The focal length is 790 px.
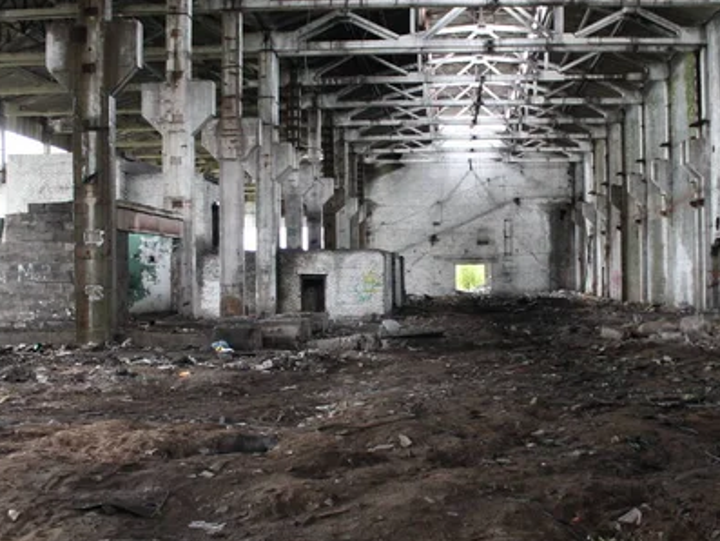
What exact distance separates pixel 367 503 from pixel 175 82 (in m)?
13.1

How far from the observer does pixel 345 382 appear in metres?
9.62

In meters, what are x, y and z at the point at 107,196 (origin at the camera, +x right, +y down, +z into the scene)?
(-3.99, -1.17, 12.98)

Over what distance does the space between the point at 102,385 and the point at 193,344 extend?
4.28 m

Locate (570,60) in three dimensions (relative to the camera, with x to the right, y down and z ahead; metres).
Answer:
(7.32, -7.30, 27.01)

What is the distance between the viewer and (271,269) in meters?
20.3

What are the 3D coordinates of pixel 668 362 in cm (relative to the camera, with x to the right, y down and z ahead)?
(418, 125, 1042)

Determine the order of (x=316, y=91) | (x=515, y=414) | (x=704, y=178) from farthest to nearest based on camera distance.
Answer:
(x=316, y=91) → (x=704, y=178) → (x=515, y=414)

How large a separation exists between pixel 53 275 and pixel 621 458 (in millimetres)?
11349

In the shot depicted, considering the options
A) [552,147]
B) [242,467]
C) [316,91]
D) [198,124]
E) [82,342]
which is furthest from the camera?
[552,147]

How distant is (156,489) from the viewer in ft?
15.7

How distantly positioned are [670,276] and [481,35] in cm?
991

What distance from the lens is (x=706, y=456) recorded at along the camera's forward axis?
525 cm

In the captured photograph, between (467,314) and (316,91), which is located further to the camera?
(316,91)

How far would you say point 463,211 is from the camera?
1647 inches

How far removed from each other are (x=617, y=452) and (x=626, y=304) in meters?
23.7

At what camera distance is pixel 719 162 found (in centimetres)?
1983

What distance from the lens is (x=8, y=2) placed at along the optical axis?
20100 mm

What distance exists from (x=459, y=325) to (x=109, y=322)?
8.81 metres

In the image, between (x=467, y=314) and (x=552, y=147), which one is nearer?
(x=467, y=314)

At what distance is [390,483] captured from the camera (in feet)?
15.6

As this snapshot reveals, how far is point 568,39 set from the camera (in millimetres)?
20561

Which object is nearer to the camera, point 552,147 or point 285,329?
point 285,329
